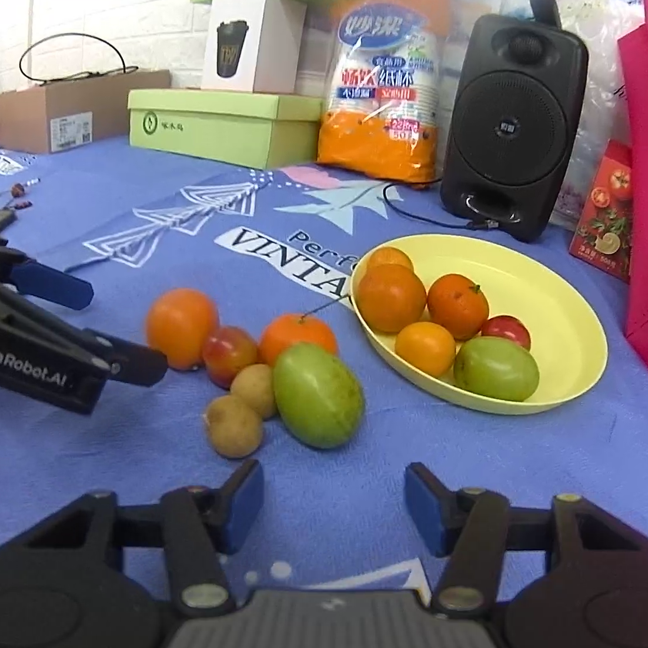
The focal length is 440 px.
<question>The arm nudges the orange at 426,346 directly toward the green fruit at 319,396. In which image direction does the orange at 426,346 move, right or left?
(A) right (B) left</question>
<answer>(B) left</answer>
<question>In the camera image, the green fruit at 319,396 is present on which side of the black speaker: left or right?
(A) right (B) left</question>
<answer>(B) left</answer>
<question>If pixels are streamed from the bottom row upward, does the black speaker arrive before the green fruit at 319,396?
(A) yes (B) no</question>
<answer>(B) no</answer>
<question>Would the green fruit at 319,396 need a longer hook than the black speaker to pull it in to the camera?
(A) yes (B) no</question>
<answer>(B) no</answer>
<question>Assuming identical actual sizes, which would cover fewer pixels: the green fruit at 319,396 or the black speaker?
(A) the green fruit (B) the black speaker</question>
<answer>(B) the black speaker</answer>
